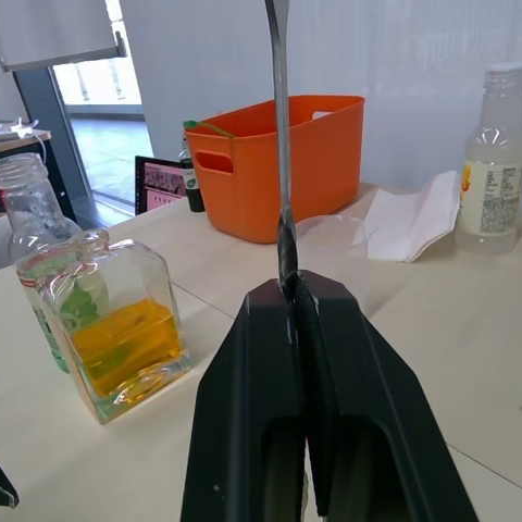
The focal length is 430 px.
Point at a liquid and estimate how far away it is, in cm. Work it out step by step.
Pixel: (135, 339)
Endpoints: (84, 369), (174, 324)
Span in the image = sqrt((174 - 84)**2 + (369 - 324)**2) = 101 px
Physical span ~ 7.7 cm
Depth = focal length * physical span / span in the image = 430 * 7.7 / 101 = 32.8 cm
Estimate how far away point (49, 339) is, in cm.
37.1
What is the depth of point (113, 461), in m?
0.302
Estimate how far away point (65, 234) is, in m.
0.353
